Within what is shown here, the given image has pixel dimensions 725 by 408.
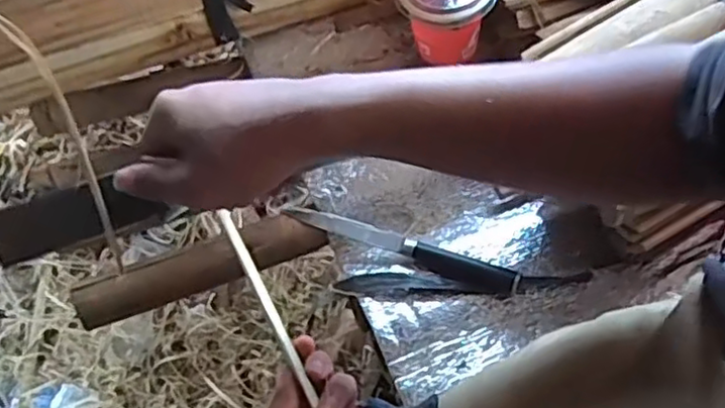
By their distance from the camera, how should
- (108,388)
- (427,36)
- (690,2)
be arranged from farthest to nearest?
1. (108,388)
2. (427,36)
3. (690,2)

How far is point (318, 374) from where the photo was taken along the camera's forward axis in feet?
1.422

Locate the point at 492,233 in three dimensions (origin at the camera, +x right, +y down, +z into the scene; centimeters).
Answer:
(12.3, 2.8, 64.4)

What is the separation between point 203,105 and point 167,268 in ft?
0.932

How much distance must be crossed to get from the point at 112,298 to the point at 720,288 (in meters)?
0.496

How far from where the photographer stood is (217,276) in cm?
65.0

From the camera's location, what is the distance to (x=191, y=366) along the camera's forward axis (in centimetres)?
108.0

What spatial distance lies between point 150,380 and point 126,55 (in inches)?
21.65

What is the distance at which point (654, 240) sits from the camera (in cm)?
54.7

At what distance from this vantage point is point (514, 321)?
1.931 feet

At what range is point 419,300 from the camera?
0.598 meters

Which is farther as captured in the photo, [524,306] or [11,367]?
[11,367]

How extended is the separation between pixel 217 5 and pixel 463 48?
246 mm

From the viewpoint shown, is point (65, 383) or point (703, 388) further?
point (65, 383)

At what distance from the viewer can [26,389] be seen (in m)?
1.070

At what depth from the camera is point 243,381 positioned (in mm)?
1075

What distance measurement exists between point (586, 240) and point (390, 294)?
190 mm

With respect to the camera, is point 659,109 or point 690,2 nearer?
point 659,109

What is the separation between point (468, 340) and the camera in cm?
58.2

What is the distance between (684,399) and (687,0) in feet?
1.198

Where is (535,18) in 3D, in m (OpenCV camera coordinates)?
(0.174, -0.185, 0.693)

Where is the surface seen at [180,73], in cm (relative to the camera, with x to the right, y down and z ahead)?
(-19.1, -13.7, 75.1)

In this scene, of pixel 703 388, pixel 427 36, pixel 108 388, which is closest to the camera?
pixel 703 388
